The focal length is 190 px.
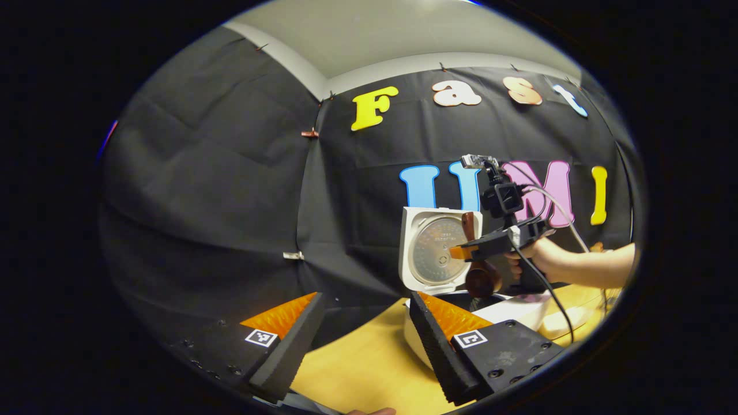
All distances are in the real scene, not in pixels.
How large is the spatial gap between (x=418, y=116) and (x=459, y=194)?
467mm

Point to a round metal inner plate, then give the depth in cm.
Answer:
[435,251], 45.5 cm

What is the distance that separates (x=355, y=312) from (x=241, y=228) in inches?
26.27

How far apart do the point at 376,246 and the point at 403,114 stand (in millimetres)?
726

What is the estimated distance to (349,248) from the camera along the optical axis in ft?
2.803

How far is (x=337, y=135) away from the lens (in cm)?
92.2

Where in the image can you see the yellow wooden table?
(357, 369)

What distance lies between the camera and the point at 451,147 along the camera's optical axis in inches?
26.08

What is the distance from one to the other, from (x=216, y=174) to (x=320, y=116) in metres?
0.824

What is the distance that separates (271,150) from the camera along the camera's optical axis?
669 mm

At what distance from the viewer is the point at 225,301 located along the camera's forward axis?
39.0 cm

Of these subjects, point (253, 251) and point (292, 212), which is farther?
point (292, 212)

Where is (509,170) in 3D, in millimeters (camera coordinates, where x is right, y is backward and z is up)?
(548, -543, 179)

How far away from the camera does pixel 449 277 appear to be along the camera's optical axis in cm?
47.1

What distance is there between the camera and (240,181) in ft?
1.735

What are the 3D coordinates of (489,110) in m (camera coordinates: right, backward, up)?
(0.558, -0.585, 0.529)

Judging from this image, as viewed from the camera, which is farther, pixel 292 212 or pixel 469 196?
pixel 292 212

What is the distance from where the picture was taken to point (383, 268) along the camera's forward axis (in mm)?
798

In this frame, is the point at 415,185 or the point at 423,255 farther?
the point at 415,185
